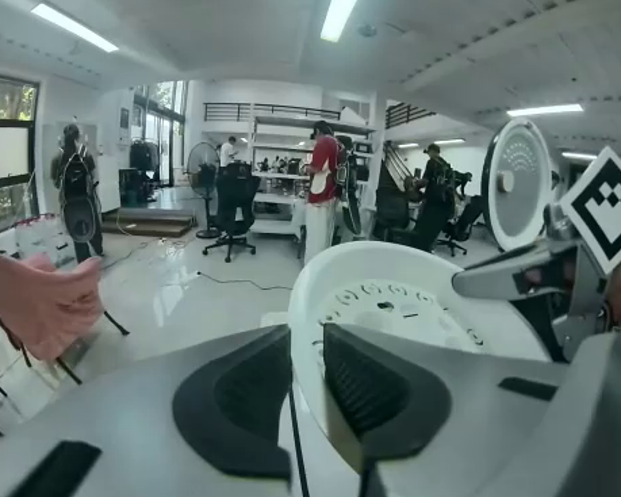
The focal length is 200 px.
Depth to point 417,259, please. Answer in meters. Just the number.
0.192
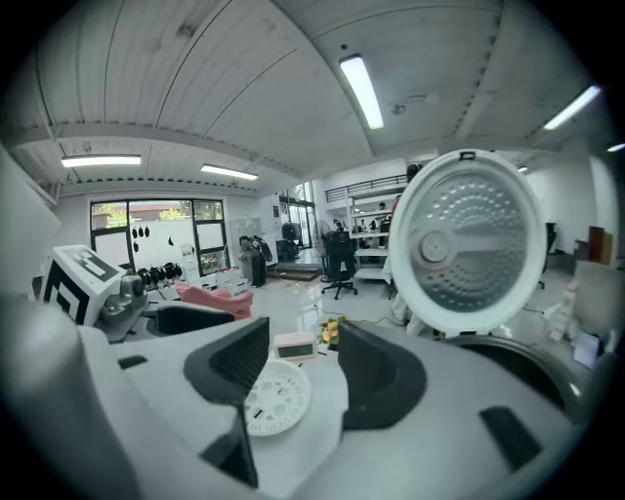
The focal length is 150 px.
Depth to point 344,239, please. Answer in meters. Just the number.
2.273
